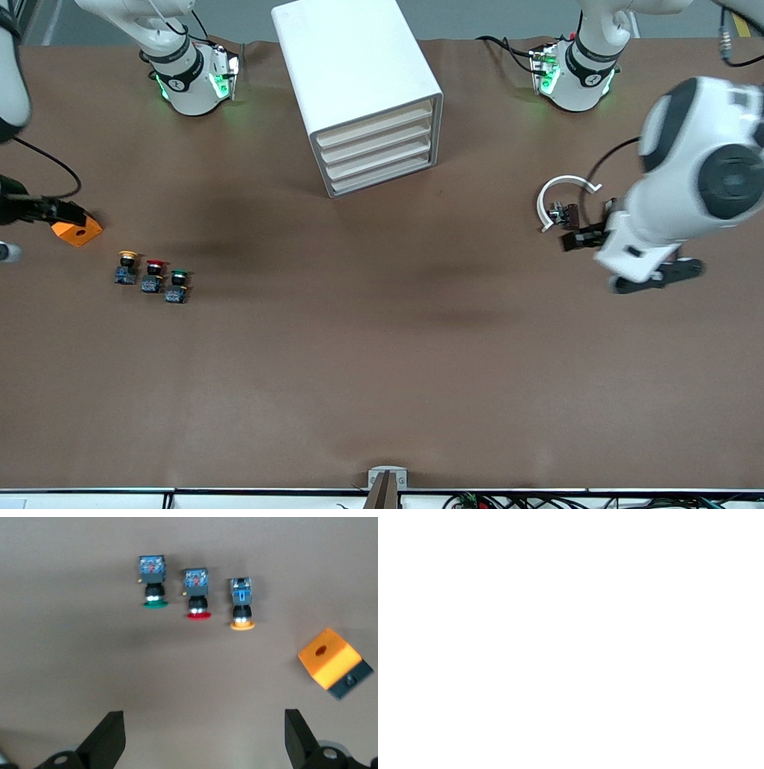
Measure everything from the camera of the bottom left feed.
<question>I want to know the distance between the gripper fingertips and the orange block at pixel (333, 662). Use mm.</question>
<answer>About 288 mm.</answer>
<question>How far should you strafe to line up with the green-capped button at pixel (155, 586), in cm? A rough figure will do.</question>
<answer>9 cm left.</answer>
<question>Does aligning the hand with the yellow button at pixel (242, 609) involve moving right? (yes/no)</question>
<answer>Yes.</answer>
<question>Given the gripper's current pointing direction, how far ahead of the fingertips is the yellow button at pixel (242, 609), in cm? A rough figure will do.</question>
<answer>About 26 cm.</answer>
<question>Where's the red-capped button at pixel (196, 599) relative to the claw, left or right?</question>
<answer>Left.</answer>
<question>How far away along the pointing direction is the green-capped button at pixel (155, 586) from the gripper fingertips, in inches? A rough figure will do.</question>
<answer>About 10 in.</answer>
